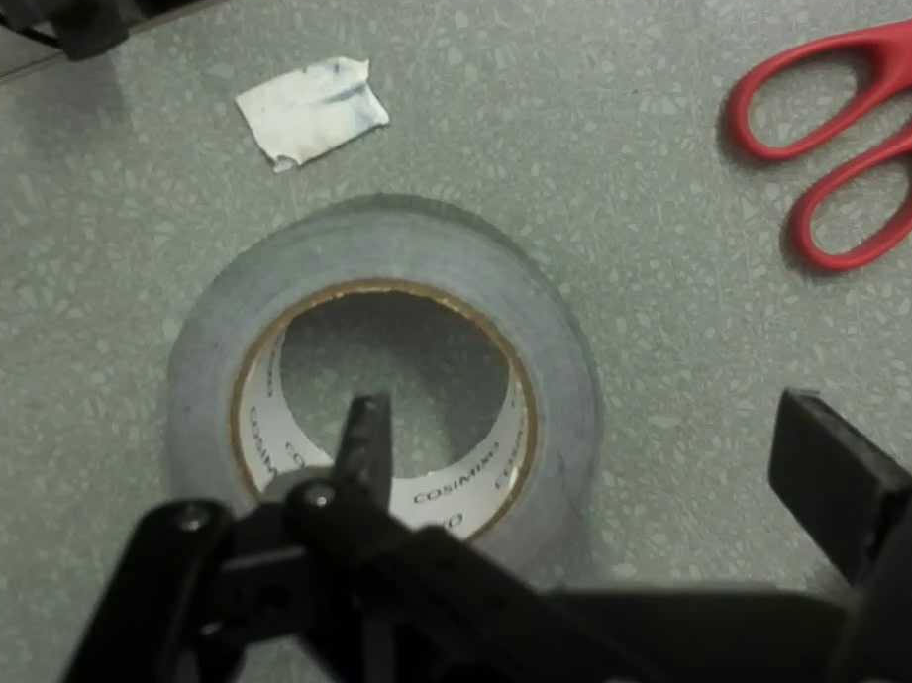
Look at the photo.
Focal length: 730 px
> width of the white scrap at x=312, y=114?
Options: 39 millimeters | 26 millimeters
26 millimeters
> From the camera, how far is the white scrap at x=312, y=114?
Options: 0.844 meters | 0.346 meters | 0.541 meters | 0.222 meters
0.222 meters
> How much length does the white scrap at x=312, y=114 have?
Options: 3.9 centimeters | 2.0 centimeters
3.9 centimeters
